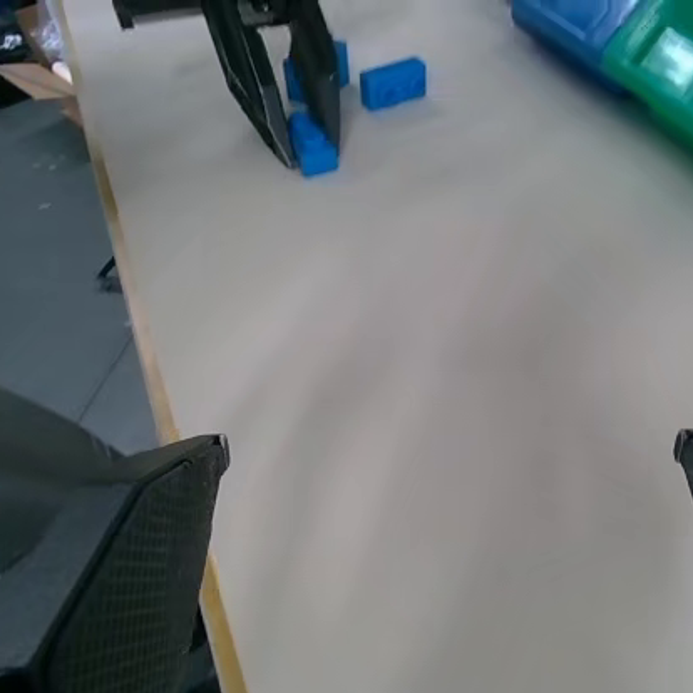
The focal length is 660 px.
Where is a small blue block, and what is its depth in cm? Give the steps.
Location: (397, 82)
Endpoints: (361, 93), (426, 74)
Apparent size = sqrt((426 - 361)^2 + (93 - 74)^2) = 68 px
Actual size: about 3.2 cm
Depth = focal length * actual size / apparent size = 660 * 3.2 / 68 = 31.1 cm
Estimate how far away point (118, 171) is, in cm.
26.9
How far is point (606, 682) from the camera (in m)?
0.144
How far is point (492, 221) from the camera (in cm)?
25.1
